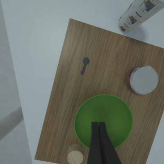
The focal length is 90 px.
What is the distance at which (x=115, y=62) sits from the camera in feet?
0.94

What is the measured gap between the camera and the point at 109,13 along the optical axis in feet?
0.88

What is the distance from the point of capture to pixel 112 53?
0.923 feet

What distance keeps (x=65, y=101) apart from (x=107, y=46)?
0.21 m

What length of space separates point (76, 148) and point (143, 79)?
0.28 meters

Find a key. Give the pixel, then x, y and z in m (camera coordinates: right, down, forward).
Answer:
[85,63], at (0.011, -0.056, 0.278)

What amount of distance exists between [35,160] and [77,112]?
22.7 cm

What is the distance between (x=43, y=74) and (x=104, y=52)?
0.639 feet

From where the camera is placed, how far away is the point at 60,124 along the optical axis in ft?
1.00

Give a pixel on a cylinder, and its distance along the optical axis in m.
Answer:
(75, 154), 0.287 m

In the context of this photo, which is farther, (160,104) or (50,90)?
(160,104)

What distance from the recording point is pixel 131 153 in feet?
1.08

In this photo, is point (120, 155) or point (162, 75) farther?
point (120, 155)

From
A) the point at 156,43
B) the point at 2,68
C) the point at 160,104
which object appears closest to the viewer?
the point at 156,43

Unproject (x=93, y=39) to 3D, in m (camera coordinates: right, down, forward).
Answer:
(0.034, -0.126, 0.274)

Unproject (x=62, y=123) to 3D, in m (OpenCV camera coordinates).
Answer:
(-0.061, 0.129, 0.303)

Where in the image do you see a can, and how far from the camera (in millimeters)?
[141, 79], 260 millimeters

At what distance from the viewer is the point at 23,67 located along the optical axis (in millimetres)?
277

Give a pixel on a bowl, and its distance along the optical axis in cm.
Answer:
(106,113), 30.1 cm

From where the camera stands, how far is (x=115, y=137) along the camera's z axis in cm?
28.9

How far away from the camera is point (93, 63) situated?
0.28 metres
